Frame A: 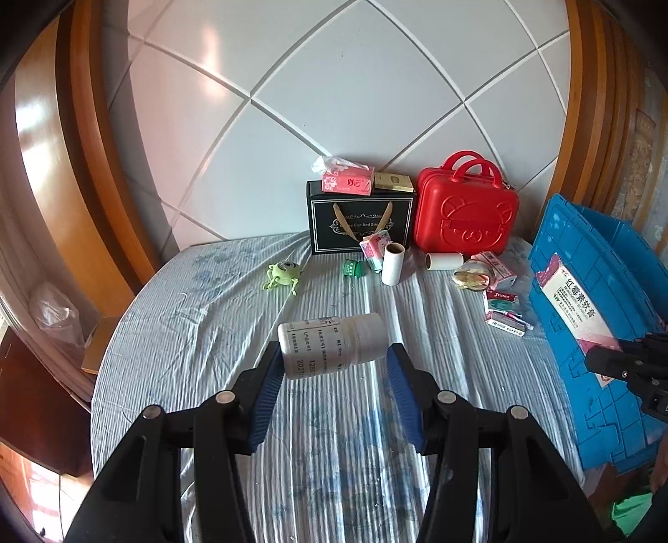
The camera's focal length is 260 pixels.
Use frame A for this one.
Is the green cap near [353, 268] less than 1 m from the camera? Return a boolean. true
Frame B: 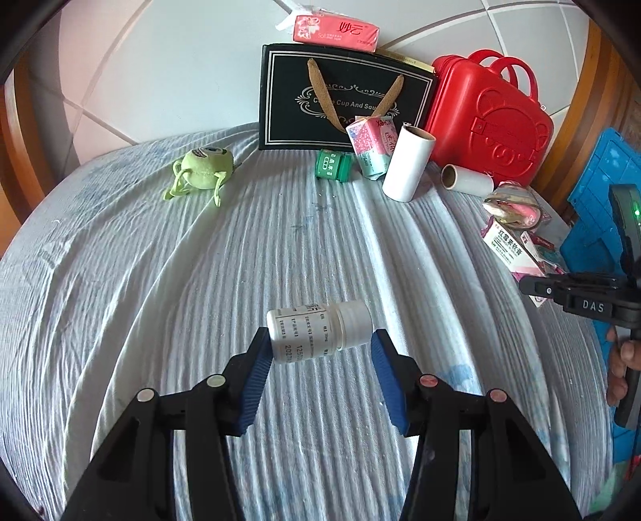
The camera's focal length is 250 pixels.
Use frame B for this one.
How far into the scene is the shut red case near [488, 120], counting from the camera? Along the camera's viewing axis, the shut red case near [488, 120] is 0.285 m out.
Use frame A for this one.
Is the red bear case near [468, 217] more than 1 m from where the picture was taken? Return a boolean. false
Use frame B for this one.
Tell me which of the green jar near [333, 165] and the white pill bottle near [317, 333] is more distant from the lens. Depth comparison of the green jar near [333, 165] and the white pill bottle near [317, 333]: the farther is the green jar.
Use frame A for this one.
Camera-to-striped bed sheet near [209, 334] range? Relative to the camera, the striped bed sheet near [209, 334] sits at a depth of 0.528 m.
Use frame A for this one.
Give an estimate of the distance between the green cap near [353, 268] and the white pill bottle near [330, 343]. The segment joining the green cap near [353, 268] and the white pill bottle near [330, 343] has a length of 0.522 m.
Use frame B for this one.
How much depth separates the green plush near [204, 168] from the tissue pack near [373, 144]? Seen from the camera, the tissue pack near [373, 144] lies further off than the green plush near [204, 168] by about 0.059 m.
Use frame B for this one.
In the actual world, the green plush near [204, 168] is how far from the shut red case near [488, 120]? The direct distance between the green plush near [204, 168] and the shut red case near [488, 120] works out to 0.443 m.
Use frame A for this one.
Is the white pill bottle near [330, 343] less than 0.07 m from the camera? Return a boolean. false
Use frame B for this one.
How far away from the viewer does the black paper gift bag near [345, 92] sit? The black paper gift bag near [345, 92] is at a depth of 0.299 m.
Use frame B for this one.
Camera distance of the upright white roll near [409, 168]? The upright white roll near [409, 168] lies at roughly 0.277 m from the camera.
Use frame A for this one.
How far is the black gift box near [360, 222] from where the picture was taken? From where the picture was taken, the black gift box near [360, 222] is about 0.655 m away.
